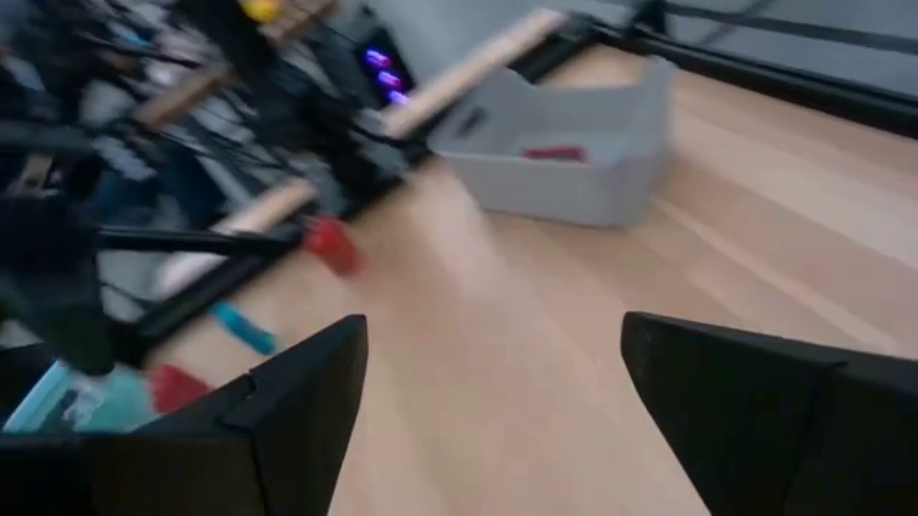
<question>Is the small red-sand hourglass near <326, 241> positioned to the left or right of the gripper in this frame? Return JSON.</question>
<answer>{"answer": "left"}</answer>
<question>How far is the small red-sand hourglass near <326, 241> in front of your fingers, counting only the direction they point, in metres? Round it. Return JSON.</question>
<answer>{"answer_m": 0.37}</answer>
